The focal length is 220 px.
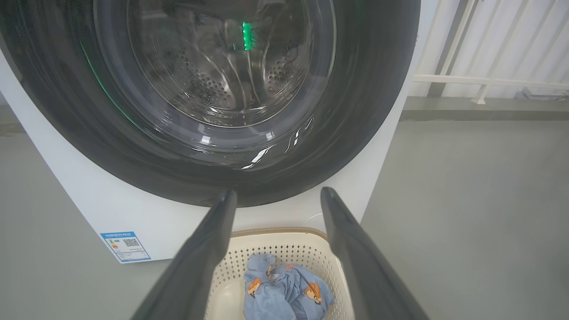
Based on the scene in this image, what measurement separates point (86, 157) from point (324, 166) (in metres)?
0.374

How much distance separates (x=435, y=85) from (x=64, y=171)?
1900 millimetres

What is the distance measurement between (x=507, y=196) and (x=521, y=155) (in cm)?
44.1

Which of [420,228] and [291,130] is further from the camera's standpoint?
[420,228]

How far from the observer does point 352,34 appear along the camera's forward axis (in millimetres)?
265

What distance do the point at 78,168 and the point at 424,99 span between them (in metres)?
1.722

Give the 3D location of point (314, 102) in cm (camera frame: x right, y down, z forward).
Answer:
(4.8, -11.0, 34.3)

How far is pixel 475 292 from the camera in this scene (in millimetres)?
491

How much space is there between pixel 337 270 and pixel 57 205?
2.799 feet

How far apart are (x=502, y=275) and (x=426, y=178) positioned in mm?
390

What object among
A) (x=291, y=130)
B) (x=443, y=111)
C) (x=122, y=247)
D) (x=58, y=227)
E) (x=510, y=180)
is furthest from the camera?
(x=443, y=111)

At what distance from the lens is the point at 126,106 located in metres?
0.292

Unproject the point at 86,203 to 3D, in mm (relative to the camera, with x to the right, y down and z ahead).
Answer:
(-353, 55, 379)

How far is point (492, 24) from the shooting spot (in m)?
1.143

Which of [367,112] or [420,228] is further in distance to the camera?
[420,228]

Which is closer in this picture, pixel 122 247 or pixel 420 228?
pixel 122 247

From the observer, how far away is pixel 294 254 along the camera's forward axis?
0.484 metres

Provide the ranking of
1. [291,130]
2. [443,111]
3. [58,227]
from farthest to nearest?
[443,111]
[58,227]
[291,130]

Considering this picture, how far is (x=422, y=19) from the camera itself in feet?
0.962

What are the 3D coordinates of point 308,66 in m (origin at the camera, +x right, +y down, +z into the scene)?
(0.037, -0.163, 0.336)

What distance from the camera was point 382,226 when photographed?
64.3 centimetres

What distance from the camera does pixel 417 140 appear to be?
1089 mm

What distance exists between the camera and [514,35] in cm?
116.9
